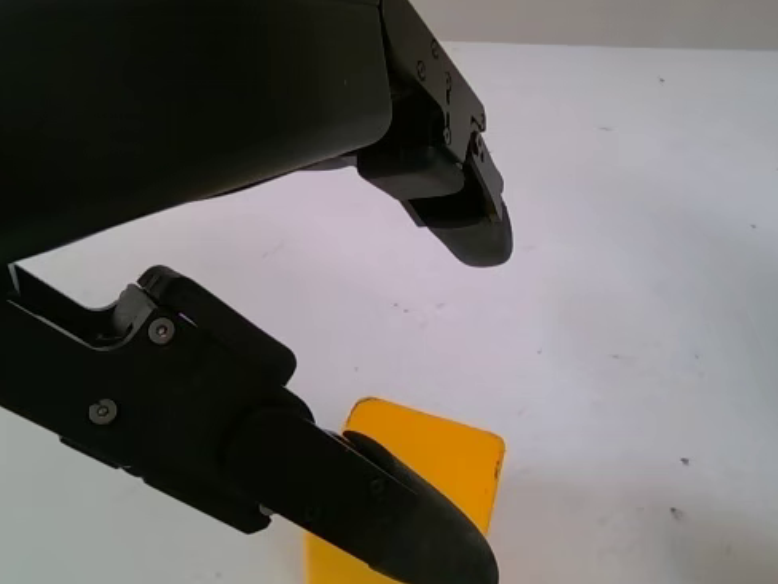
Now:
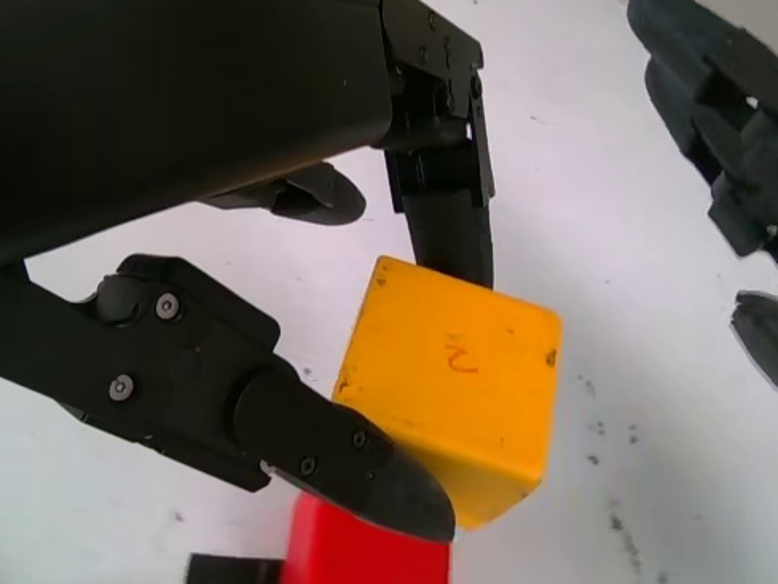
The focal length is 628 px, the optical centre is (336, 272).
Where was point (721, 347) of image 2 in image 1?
out of view
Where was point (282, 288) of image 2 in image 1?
[611, 373]
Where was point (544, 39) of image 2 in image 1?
[742, 90]
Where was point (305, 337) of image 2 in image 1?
[660, 421]
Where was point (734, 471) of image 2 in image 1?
out of view
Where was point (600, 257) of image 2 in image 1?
out of view
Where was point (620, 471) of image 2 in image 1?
out of view
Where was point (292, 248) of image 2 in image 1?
[601, 332]
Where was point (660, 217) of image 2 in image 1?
out of view
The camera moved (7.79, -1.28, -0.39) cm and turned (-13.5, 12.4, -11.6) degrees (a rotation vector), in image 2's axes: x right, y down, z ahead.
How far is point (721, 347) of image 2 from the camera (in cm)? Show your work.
Match in image 1: out of view, so can't triangulate
Depth ≈ 37.2 cm
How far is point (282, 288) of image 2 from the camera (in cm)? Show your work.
Match in image 1: (611, 373)
Lens distortion: small
Corrected for the turn = (611, 373) rotated by (13.5, -12.4, 11.6) degrees = (449, 259)
Disparity in x = 449 - 282 = 167 px
Pixels from centre = 449 - 336 = 113 px
Depth = (focal length × move right - pixels from centre × move ahead) / disparity = (628 × 7.79 - 113 × (-0.39)) / 167 = (4892.12 - (-44.07)) / 167 = 4936.19 / 167 = 29.6 cm
